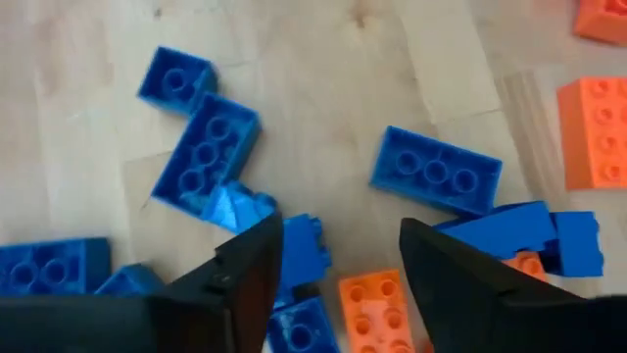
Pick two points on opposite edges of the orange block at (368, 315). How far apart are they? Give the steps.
True span ≈ 3.1 cm
Endpoints: (345, 320), (407, 309)
Apparent span = √((407 - 345)² + (320 - 309)²) = 63 px
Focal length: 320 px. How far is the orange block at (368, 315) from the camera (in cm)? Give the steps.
Depth = focal length × true span / apparent span = 320 × 3.1 / 63 = 15.7 cm
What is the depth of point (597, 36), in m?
0.197
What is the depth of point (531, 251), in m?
0.157
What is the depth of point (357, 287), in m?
0.158
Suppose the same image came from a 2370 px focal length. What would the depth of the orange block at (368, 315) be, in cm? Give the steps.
Depth = focal length × true span / apparent span = 2370 × 3.1 / 63 = 116.6 cm
